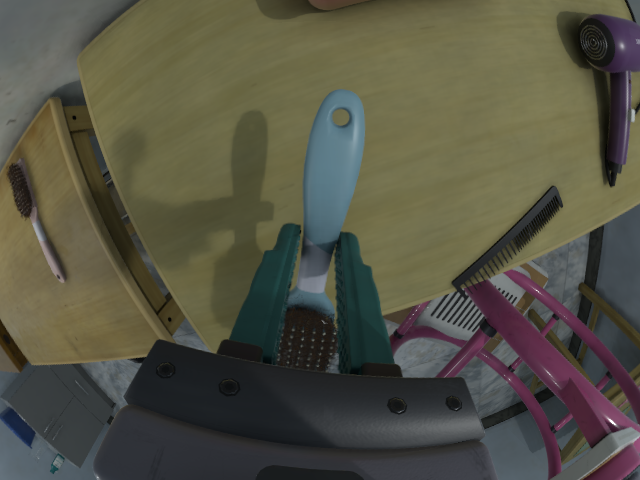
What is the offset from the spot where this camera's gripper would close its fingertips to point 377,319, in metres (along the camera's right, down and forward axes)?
(0.022, 0.028, -0.073)

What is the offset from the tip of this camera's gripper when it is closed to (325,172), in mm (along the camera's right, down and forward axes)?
(4, -34, -32)

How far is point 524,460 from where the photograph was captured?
1.142m

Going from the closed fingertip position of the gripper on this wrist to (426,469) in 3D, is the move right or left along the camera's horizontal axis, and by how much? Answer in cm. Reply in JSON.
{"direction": "right", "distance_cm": 2.1}

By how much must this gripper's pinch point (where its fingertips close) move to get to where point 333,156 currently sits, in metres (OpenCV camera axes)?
(0.008, -0.041, -0.035)

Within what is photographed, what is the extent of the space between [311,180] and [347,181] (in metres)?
0.018

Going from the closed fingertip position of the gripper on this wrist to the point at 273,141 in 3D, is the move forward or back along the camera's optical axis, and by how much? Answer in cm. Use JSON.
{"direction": "forward", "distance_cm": 7.3}

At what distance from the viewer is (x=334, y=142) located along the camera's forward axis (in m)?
0.130

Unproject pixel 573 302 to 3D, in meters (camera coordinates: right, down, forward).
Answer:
(1.594, 0.393, 1.205)

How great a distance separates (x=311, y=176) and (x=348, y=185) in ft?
0.064

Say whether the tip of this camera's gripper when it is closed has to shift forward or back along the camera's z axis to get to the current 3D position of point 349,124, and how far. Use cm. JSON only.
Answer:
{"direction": "back", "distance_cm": 4.0}

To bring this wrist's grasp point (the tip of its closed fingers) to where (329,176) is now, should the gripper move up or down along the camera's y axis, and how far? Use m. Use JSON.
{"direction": "up", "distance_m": 0.032}

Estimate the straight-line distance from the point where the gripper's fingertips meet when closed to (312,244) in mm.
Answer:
14

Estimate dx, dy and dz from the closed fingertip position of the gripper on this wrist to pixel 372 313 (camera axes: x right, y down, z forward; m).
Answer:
(0.020, 0.027, -0.070)

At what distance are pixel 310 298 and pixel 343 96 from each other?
0.391ft

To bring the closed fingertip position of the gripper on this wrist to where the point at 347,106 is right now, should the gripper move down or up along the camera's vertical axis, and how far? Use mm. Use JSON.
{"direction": "up", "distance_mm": 65}

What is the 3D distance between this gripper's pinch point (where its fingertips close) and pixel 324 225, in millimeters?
21

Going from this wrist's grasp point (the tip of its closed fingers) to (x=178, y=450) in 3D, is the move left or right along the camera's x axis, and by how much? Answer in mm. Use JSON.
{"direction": "left", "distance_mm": 24}

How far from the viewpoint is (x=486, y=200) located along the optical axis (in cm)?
25.2

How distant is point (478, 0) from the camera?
0.172 metres
